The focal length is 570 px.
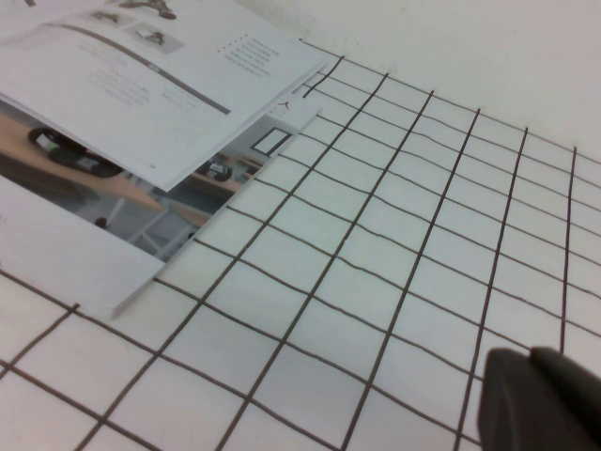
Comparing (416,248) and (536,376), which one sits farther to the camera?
(416,248)

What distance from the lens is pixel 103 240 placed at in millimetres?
313

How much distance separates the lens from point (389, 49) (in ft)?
1.85

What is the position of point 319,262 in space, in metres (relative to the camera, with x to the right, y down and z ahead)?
(0.013, 0.015, 0.347)

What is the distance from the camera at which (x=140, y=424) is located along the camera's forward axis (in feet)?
0.81

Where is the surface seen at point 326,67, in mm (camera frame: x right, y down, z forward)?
(26, -165, 554)

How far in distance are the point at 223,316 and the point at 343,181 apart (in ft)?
0.53

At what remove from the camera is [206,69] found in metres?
0.47

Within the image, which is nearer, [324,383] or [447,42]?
[324,383]

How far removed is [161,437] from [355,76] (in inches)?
16.07

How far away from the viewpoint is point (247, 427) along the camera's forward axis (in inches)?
10.08

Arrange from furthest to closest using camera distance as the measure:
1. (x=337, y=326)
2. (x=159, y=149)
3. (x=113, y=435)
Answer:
(x=159, y=149) > (x=337, y=326) > (x=113, y=435)

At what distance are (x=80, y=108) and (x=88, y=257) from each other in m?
0.13

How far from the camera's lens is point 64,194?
0.33 m

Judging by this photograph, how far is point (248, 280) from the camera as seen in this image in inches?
12.64

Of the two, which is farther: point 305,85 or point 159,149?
point 305,85

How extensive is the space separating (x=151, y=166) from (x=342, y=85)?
0.774 feet

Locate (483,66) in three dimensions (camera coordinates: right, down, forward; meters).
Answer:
(0.172, -0.160, 0.536)

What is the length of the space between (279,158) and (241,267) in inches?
4.76

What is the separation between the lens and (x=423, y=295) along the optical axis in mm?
348

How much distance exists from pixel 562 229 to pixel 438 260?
5.07 inches

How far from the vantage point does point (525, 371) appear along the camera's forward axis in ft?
0.34

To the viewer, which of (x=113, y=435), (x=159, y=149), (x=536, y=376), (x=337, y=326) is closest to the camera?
(x=536, y=376)
